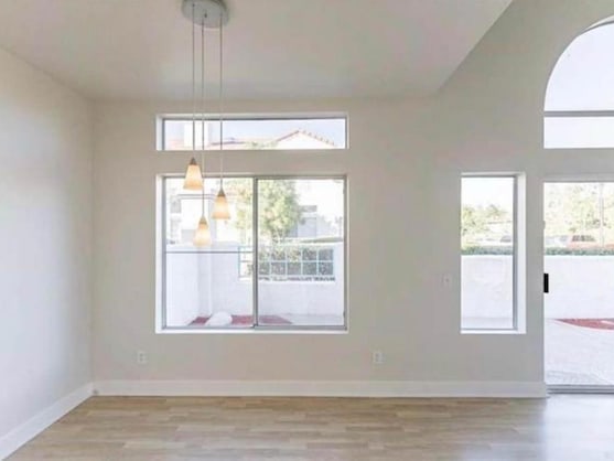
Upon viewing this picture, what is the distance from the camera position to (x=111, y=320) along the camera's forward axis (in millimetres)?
4502

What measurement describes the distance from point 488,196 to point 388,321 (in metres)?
1.60

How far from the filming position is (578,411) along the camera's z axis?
12.9 feet

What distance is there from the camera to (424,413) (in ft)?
13.0

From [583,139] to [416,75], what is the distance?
6.39ft

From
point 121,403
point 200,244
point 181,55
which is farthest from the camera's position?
point 121,403

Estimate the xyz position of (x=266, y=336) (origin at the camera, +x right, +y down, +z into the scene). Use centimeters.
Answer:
(-40, 105, 447)

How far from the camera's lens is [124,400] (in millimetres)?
4314

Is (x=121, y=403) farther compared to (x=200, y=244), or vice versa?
(x=121, y=403)

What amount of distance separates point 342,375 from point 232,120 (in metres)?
2.76

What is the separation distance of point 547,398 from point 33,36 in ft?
16.9

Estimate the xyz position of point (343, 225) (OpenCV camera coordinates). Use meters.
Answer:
(0.37, -0.05, 4.58)

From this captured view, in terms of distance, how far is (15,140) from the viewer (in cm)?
339

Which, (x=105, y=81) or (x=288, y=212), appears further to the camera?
(x=288, y=212)

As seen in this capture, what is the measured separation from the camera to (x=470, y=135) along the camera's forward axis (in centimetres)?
436

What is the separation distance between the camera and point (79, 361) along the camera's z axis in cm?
431

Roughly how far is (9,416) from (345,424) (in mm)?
2529

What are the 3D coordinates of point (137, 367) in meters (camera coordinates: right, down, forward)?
(-1.66, 1.35, 4.50)

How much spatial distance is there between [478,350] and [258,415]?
2.18 meters

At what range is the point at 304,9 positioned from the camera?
2.79 meters

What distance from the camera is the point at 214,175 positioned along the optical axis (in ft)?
14.9

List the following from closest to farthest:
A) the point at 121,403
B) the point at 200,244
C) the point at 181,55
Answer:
the point at 200,244, the point at 181,55, the point at 121,403

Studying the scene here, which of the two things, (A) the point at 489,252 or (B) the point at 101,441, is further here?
(A) the point at 489,252
